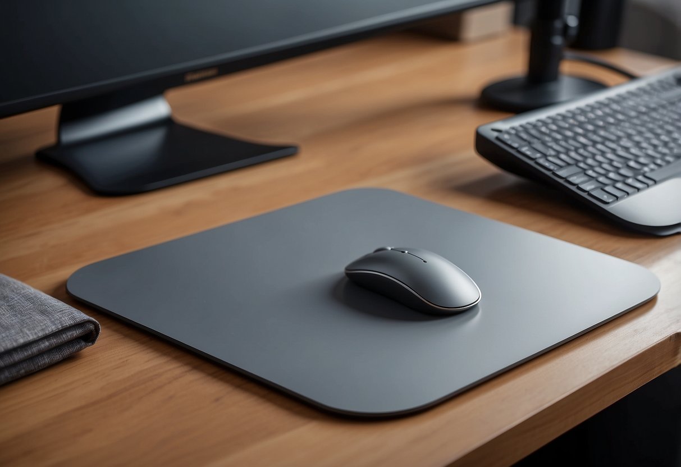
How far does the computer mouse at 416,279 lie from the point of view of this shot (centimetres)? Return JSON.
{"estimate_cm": 80.8}
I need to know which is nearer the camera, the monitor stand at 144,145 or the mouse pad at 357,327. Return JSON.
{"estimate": "mouse pad"}
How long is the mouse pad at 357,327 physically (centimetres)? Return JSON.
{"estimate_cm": 39.7}
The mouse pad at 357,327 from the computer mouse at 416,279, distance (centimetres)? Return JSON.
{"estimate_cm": 5.1}
